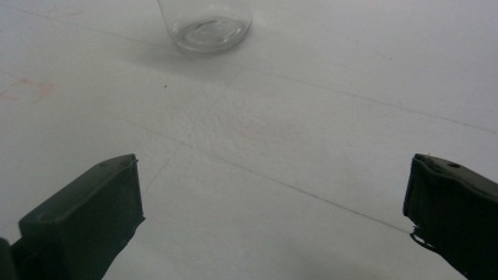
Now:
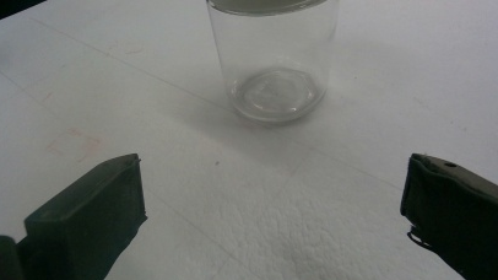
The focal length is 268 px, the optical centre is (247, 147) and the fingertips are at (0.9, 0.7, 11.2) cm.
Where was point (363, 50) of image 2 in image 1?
out of view
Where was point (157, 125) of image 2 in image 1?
[108, 67]
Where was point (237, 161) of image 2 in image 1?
[182, 83]
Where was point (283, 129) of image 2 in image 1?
[219, 57]
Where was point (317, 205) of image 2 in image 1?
[248, 102]
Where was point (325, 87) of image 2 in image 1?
[251, 24]
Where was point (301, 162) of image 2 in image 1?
[234, 77]
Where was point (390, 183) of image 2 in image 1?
[303, 81]
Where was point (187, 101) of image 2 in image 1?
[133, 46]
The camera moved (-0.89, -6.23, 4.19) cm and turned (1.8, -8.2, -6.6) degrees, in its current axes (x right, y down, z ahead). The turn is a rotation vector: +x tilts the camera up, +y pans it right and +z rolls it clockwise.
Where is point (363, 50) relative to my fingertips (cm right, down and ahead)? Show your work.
Same point in image 1: out of view, so can't triangulate
Estimated depth ≈ 25.9 cm
Right of the camera ≈ 11.4 cm
Down from the camera ≈ -9.4 cm
Offset = (right, down, depth) - fingertips = (11.4, -9.4, 25.9) - (0.9, 0.7, 11.2) = (10.5, -10.1, 14.7) cm
Is that point where the fingertips would close? no
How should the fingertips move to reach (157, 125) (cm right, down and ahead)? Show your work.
Same point in image 1: (108, 67)
Lens distortion: small
With the camera's turn undone = (108, 67) rotated by (-1.8, 8.2, 6.6) degrees = (163, 68)
Shift in y = 68 - 125 = -57 px
Pixels from centre = 68 - 147 = -79 px
Depth = (focal length · move down - pixels from centre · move ahead) / shift = (268 · (-6.23) - (-79) · 4.19) / (-57) = (-1669.64 - (-331.01)) / (-57) = -1338.63 / (-57) = 23.5 cm
Right of the camera = (x - centre x) · depth / focal length = (157 - 247) · 23.5 / 268 = -7.9 cm
Down from the camera = (y - centre y) · depth / focal length = (125 - 147) · 23.5 / 268 = -1.9 cm
Offset = (right, down, depth) - fingertips = (-7.9, -1.9, 23.5) - (0.9, 0.7, 11.2) = (-8.8, -2.6, 12.3) cm
Is that point where the fingertips would close? no
